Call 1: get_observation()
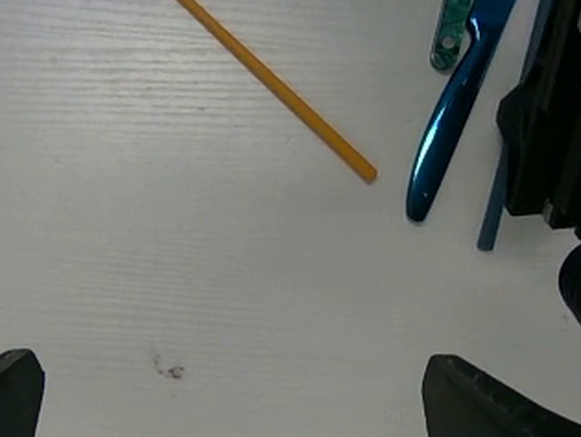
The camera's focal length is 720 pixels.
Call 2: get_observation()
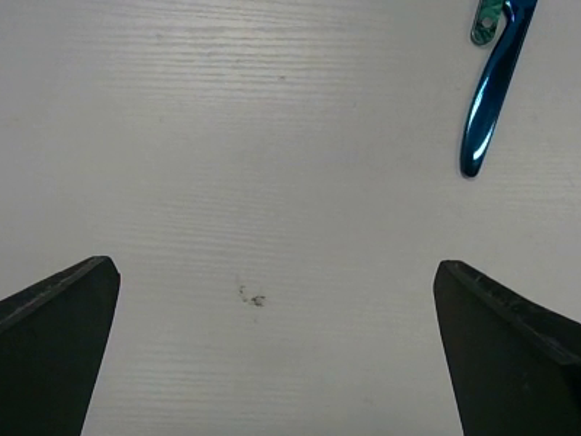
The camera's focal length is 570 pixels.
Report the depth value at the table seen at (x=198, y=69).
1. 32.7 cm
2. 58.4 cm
1
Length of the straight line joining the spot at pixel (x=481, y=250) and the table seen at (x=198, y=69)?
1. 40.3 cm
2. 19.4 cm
2
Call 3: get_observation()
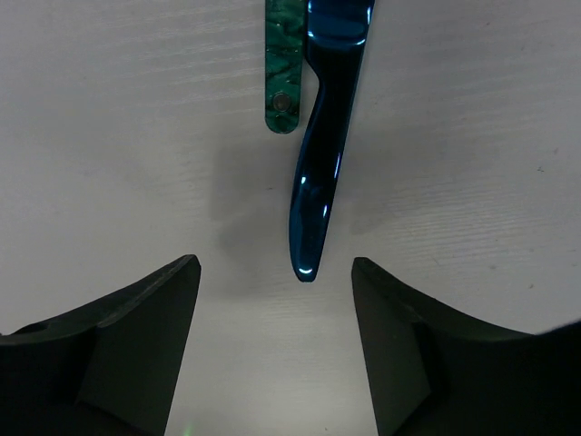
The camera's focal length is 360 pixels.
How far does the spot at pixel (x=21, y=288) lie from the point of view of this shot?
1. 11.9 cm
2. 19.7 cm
2
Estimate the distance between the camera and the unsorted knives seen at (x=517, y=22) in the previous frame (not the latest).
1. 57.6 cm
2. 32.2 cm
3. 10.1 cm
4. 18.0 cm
2
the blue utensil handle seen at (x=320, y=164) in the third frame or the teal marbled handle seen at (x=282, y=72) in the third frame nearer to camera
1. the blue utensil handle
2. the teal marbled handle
2
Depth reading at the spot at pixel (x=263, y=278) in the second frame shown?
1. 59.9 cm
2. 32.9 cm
2
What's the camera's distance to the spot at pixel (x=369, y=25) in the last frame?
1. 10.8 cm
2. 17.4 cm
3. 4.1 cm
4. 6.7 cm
1
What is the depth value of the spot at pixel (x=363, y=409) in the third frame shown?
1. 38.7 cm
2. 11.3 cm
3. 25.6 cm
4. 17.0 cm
3
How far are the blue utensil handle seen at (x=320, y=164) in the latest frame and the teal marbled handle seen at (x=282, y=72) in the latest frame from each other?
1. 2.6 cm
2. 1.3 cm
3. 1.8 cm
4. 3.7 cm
4
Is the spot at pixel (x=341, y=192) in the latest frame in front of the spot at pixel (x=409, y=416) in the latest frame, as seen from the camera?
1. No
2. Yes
1
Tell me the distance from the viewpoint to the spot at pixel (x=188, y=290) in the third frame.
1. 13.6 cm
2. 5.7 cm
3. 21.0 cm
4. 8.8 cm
1
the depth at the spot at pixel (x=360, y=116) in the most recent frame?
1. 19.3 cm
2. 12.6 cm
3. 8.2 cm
2
